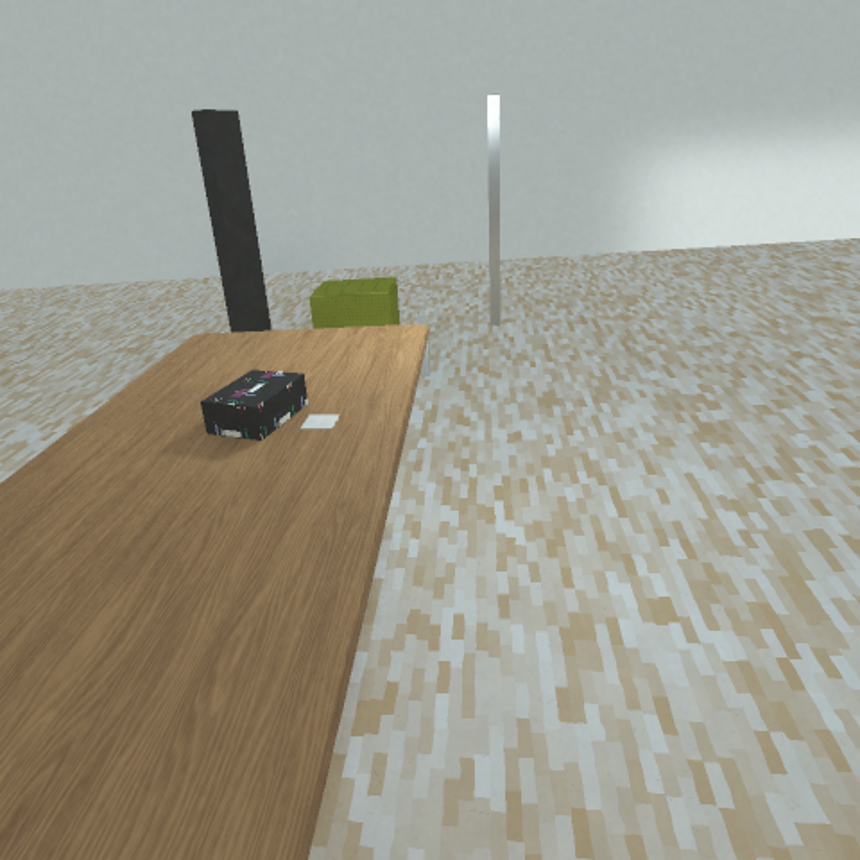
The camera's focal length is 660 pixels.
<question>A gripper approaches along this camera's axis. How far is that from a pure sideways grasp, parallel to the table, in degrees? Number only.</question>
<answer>25</answer>
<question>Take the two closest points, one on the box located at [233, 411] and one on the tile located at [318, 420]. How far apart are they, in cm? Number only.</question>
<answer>2.7</answer>
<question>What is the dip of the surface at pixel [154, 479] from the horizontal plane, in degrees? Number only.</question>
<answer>0</answer>
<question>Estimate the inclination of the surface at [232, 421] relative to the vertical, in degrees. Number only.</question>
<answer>0</answer>
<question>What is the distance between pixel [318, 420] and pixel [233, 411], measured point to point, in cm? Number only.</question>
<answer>13.7</answer>
